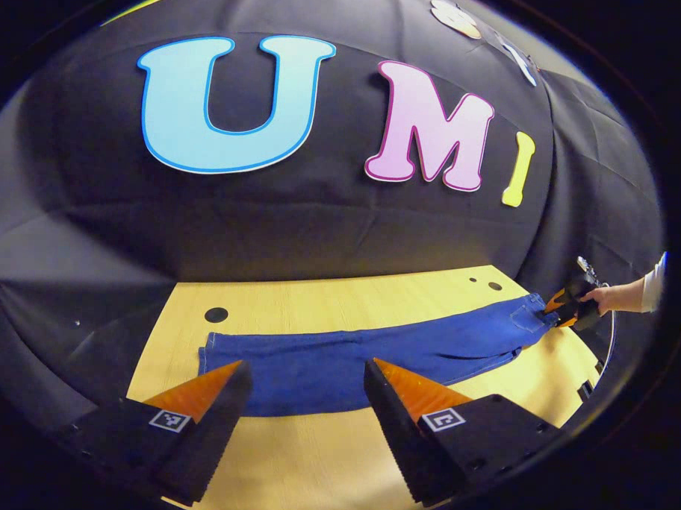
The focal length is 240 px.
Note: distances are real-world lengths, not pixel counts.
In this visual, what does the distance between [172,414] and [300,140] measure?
1.436 ft

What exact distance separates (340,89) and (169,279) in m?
0.62

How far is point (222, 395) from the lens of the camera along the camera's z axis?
0.312 feet

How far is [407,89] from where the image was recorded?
1.170ft

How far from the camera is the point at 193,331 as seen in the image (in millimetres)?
399

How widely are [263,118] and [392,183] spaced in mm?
296

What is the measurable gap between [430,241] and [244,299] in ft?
1.69

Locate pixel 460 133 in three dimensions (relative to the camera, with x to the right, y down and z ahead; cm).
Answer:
(29.5, -32.2, 44.4)

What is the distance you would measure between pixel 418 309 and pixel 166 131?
704mm

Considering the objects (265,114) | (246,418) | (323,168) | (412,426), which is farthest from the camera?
(323,168)

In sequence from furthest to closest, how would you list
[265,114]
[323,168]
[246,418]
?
[323,168]
[265,114]
[246,418]

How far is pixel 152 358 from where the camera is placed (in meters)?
0.31

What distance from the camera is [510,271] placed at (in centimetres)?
88.0

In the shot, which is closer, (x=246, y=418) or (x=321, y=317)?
(x=246, y=418)

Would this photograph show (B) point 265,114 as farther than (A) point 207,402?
Yes

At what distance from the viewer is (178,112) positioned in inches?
10.58

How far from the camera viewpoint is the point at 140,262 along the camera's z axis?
42.1cm

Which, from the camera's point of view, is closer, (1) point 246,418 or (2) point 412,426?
(2) point 412,426

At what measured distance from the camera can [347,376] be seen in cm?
36.6

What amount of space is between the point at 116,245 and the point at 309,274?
19.58 inches

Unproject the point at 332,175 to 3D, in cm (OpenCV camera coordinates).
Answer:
(-1.2, -17.3, 43.5)

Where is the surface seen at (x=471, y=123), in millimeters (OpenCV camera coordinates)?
(335, -358, 434)

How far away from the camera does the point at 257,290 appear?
0.56m
